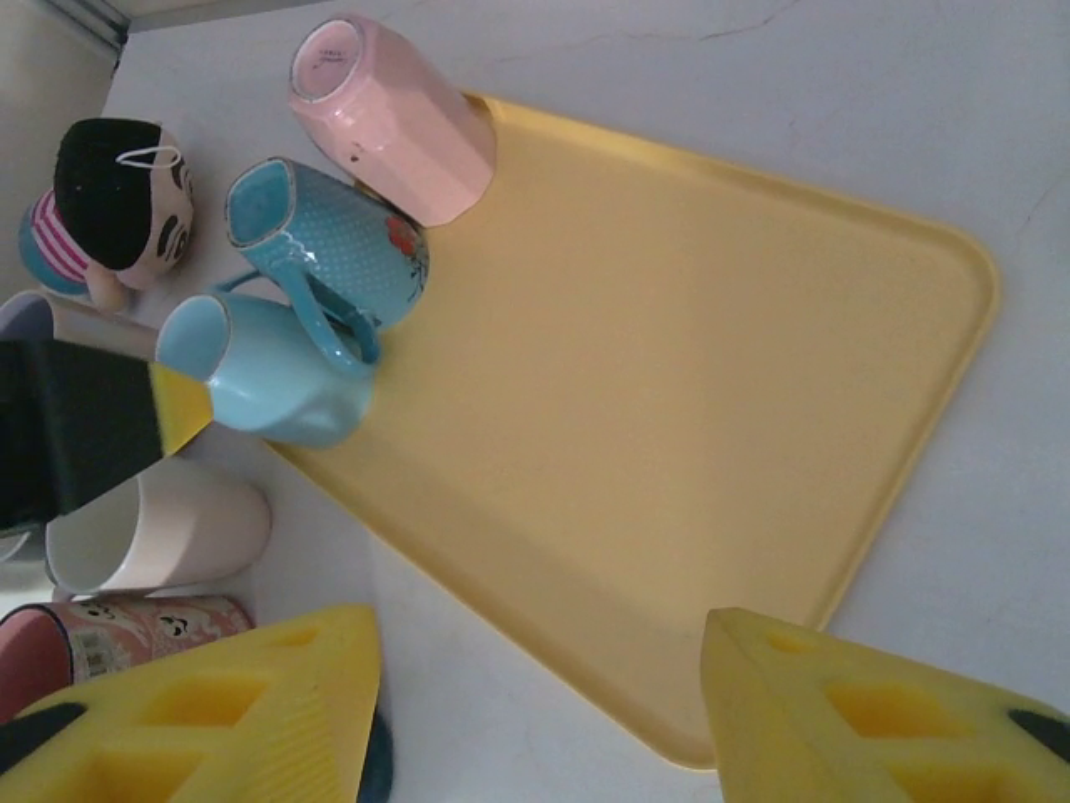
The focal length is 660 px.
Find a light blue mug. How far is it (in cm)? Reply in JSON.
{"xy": [343, 255], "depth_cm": 36.3}
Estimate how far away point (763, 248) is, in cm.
33.1
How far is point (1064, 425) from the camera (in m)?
0.265
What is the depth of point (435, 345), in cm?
40.6
